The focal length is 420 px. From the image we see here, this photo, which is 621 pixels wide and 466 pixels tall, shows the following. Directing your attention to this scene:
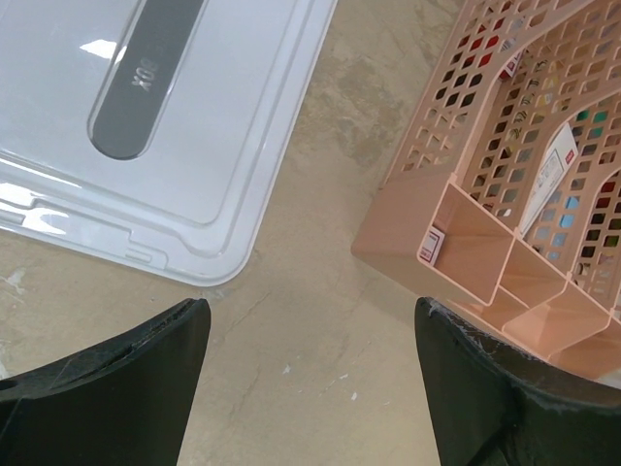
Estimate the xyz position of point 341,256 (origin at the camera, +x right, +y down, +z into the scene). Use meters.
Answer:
(0.026, 0.020, 0.355)

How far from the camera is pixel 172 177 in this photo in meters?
0.28

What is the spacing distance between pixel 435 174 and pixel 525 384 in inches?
10.06

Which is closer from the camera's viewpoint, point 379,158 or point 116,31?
point 116,31

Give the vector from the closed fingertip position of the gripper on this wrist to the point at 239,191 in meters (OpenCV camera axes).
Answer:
(-0.051, -0.056, 0.157)

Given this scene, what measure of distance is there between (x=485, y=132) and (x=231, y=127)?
0.860 feet

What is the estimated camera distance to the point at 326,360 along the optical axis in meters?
0.35

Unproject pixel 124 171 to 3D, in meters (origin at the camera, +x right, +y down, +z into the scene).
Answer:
(-0.118, -0.039, 0.272)

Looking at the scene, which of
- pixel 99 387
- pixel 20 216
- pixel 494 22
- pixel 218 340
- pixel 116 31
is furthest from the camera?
pixel 494 22

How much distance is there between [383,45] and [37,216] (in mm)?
304

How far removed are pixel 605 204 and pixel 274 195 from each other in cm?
38.3

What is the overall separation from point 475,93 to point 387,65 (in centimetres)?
8.9

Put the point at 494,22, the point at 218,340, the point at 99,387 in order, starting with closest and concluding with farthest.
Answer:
1. the point at 99,387
2. the point at 218,340
3. the point at 494,22

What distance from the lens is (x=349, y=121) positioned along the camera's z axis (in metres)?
0.36

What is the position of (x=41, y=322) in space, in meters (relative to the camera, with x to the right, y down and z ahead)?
(-0.166, 0.055, 0.263)

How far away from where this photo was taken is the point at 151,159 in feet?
0.91

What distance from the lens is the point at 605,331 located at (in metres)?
0.42

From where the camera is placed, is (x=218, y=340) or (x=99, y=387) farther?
(x=218, y=340)

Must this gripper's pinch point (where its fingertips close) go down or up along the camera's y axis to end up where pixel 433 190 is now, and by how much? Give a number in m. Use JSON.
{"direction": "up", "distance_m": 0.057}

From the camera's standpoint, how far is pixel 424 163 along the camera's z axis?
341 millimetres

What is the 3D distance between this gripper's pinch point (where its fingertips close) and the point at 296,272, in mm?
190

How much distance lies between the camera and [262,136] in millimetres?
312

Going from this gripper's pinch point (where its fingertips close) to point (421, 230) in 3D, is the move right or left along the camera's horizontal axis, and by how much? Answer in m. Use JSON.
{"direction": "right", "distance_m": 0.077}

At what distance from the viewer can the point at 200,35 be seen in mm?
292

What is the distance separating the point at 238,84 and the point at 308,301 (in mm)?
174

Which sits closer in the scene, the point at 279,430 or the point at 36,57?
the point at 36,57

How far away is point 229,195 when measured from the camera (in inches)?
11.86
